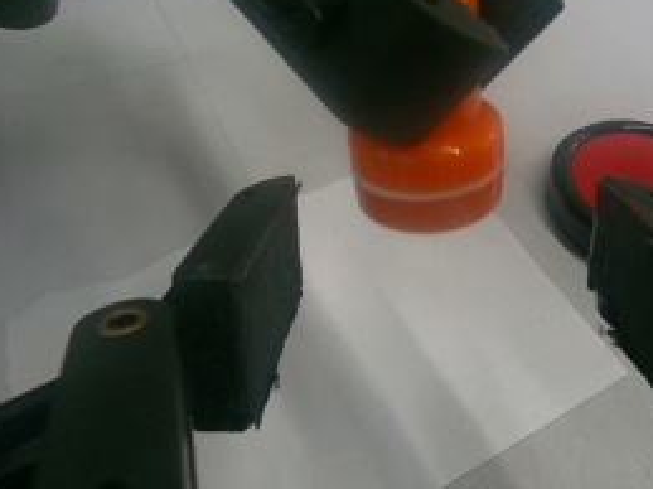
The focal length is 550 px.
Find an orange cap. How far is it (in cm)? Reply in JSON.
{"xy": [429, 182], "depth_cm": 8.2}
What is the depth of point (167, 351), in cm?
6.2
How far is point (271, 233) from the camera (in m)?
0.082
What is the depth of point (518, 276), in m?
0.176
